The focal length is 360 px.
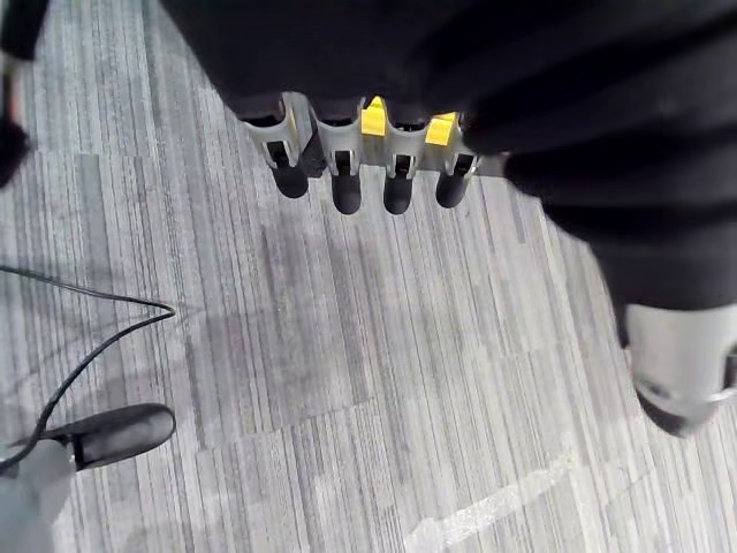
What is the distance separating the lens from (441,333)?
80.5 centimetres

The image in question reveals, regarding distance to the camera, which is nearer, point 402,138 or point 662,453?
point 402,138

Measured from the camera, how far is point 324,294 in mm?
677

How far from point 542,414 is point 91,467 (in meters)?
0.93

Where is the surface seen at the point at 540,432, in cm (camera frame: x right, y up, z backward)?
(41.0, -34.3, -91.3)

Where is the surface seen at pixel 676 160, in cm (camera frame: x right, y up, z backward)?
(4.1, 1.9, -4.9)

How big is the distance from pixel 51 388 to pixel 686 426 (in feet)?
2.17

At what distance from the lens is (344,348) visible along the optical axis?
0.68 metres

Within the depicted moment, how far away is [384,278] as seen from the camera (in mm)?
748

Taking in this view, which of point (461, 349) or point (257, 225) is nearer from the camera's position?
point (257, 225)

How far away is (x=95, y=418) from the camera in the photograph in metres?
0.49

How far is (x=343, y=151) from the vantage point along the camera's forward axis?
125mm

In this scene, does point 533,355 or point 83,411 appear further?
point 533,355

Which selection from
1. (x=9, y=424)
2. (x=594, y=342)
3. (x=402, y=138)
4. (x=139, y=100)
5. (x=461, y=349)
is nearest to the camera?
(x=402, y=138)

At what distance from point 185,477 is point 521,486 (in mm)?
718

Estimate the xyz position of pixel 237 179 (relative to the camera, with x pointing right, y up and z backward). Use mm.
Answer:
(-243, 205, -628)

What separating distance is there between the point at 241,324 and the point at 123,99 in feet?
1.31

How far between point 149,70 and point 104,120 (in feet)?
0.36

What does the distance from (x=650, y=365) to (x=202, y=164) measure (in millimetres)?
675

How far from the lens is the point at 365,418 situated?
0.68m

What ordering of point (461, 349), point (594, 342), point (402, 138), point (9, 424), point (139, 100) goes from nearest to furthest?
point (402, 138) → point (9, 424) → point (139, 100) → point (461, 349) → point (594, 342)

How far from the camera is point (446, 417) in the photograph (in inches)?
30.43

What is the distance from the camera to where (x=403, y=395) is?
0.73 metres
